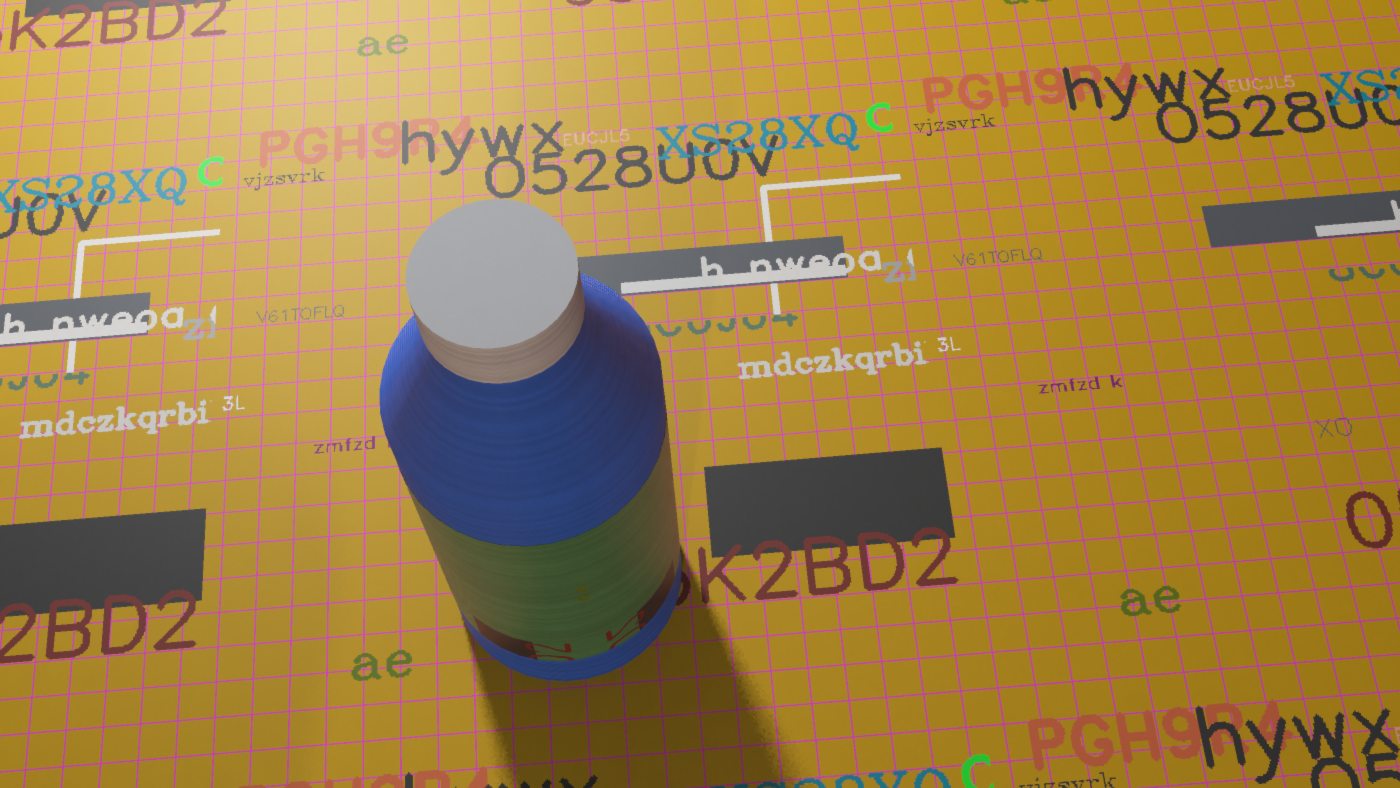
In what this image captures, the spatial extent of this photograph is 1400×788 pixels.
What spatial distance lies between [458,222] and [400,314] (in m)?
0.16

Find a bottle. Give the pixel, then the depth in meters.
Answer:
(534, 443), 0.331 meters

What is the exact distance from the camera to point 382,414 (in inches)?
13.78

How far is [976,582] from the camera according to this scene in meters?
0.44

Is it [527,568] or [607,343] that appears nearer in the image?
[607,343]

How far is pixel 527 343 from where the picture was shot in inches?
12.17

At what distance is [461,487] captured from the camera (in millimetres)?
339

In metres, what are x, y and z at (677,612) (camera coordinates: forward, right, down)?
(0.436, -0.005, 0.052)

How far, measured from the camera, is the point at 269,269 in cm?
48.2

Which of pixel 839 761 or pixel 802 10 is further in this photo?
pixel 802 10

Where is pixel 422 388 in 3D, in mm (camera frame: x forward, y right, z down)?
(333, -51, -1)

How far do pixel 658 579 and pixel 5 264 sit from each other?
0.682 feet

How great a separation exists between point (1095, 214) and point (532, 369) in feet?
0.71

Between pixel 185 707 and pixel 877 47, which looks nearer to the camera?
pixel 185 707

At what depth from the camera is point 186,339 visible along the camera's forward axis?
1.554 feet

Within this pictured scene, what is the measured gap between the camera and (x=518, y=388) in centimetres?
32.3

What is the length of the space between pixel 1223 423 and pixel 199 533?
0.26 meters

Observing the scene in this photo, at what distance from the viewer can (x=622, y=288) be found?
47.7 centimetres
